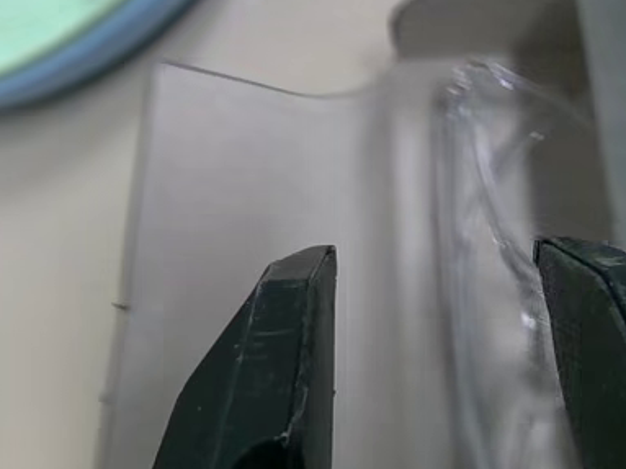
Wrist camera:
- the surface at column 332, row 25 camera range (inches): 7.1
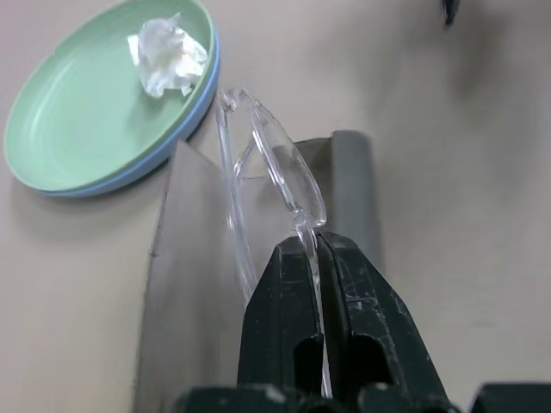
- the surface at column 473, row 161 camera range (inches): 6.9
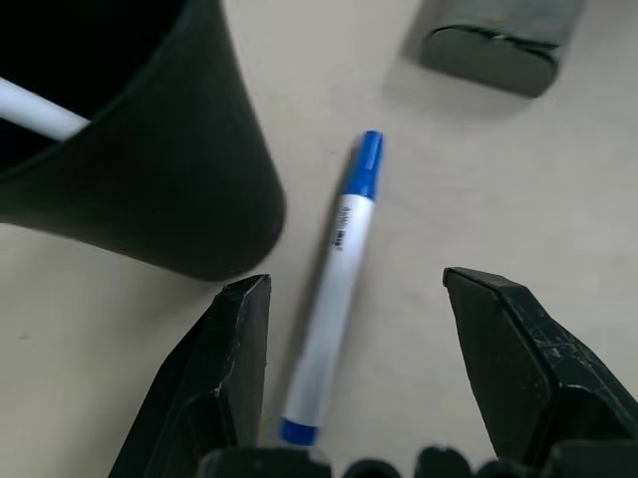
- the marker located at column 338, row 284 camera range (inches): 5.8
